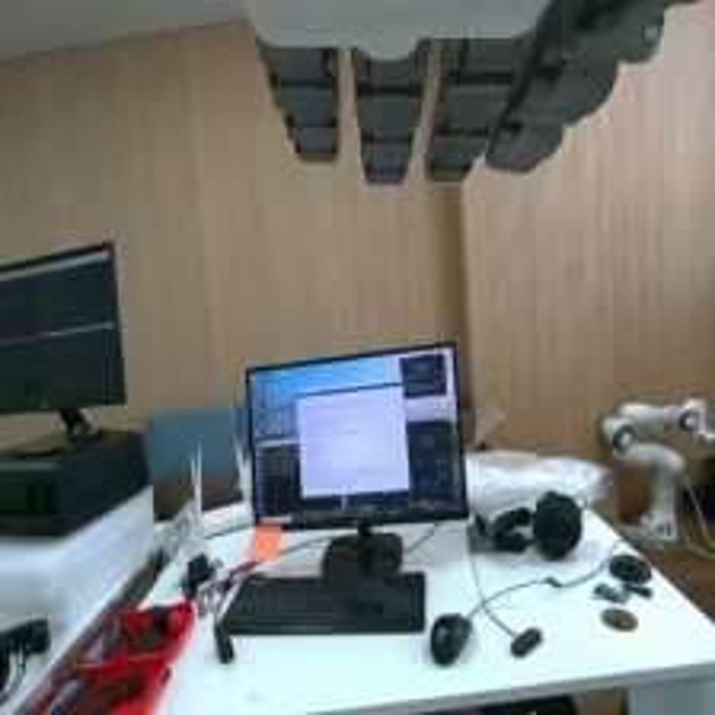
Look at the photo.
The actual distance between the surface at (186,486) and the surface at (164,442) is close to twenty-nine centimetres.
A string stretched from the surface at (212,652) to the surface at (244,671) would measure ten centimetres.
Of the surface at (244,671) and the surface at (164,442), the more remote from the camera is the surface at (164,442).
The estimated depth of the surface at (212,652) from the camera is eighty-eight centimetres.
